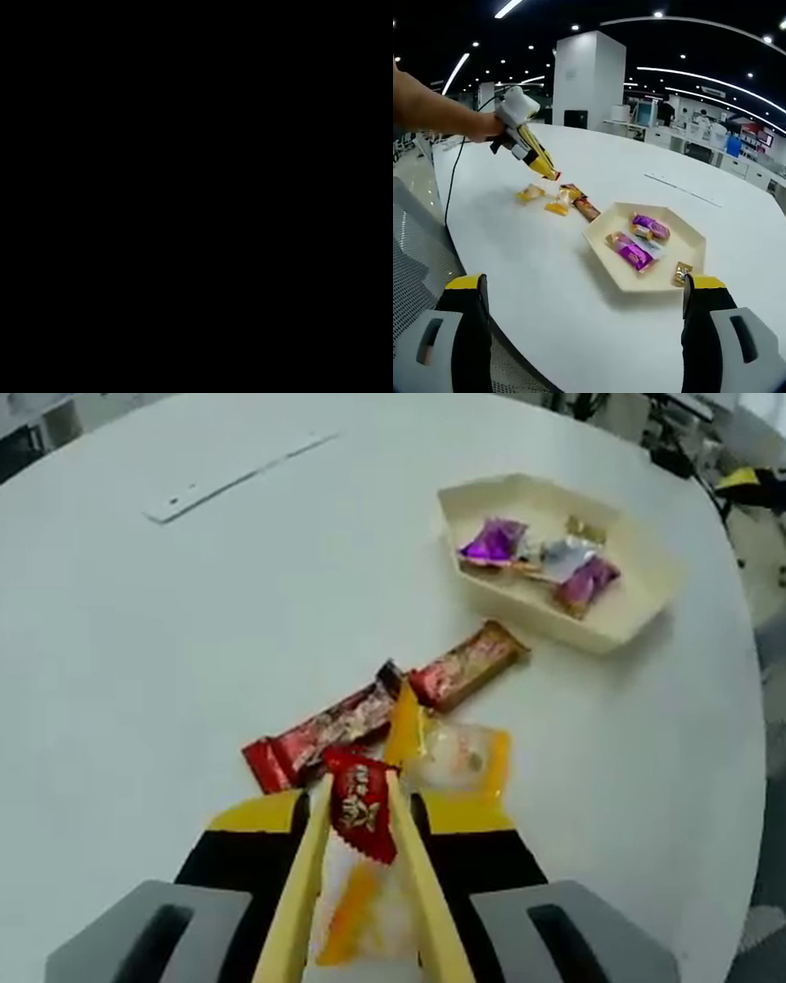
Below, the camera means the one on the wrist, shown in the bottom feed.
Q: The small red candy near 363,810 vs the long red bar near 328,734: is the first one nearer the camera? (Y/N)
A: Y.
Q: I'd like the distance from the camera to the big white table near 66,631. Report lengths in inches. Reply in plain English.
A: Roughly 9.1 inches.
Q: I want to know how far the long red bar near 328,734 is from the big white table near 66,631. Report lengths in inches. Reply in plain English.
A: Around 9.3 inches.
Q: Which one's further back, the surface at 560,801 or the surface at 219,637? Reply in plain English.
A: The surface at 219,637 is further away.
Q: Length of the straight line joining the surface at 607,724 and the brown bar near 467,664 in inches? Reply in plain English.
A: Somewhere around 4.0 inches.
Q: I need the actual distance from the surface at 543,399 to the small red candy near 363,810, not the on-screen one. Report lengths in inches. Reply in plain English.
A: approx 89.8 inches
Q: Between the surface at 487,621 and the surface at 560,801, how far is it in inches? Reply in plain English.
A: My estimate is 4.9 inches.
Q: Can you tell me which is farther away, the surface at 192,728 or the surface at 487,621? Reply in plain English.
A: The surface at 487,621 is further away.
